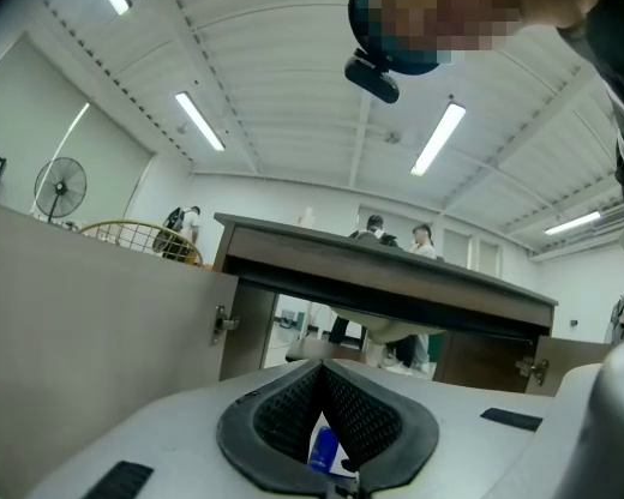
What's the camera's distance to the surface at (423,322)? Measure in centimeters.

Approx. 24.4 cm.

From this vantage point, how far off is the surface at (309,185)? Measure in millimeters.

Approx. 3553 mm.

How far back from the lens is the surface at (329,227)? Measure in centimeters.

Approx. 327.8 cm.

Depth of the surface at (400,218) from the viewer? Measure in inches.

Approx. 129.9 in.

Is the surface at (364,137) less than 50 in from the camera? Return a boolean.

False

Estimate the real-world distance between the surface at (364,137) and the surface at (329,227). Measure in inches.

Approx. 62.0 in.

